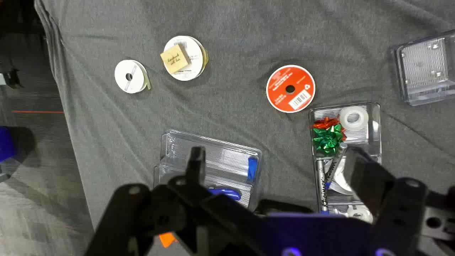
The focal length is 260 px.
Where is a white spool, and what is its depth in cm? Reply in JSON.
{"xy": [354, 125], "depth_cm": 55.0}
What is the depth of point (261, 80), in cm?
58.7
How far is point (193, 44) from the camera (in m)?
0.58
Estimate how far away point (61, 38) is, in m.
0.70
